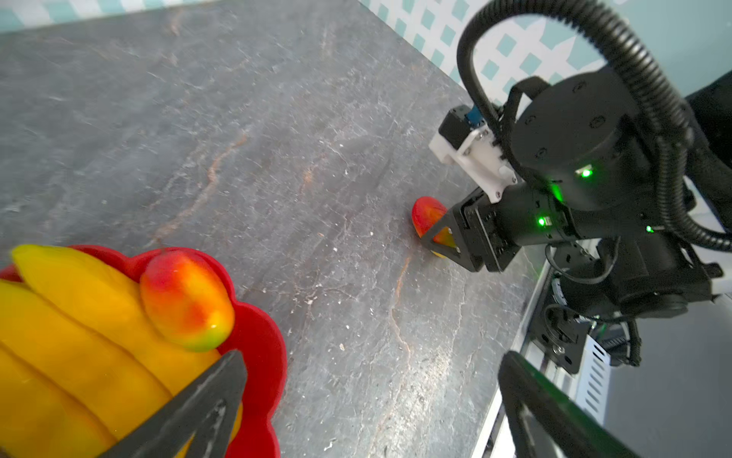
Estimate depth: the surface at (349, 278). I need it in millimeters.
I'd estimate 300 mm.
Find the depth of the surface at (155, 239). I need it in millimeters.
The surface at (155, 239) sits about 262 mm away.
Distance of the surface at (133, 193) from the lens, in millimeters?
Its depth is about 276 mm.
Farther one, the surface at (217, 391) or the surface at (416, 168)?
The surface at (416, 168), by depth.
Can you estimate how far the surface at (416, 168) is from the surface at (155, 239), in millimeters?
Estimated: 345 mm.
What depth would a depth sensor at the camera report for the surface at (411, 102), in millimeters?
The surface at (411, 102) sits about 491 mm away.
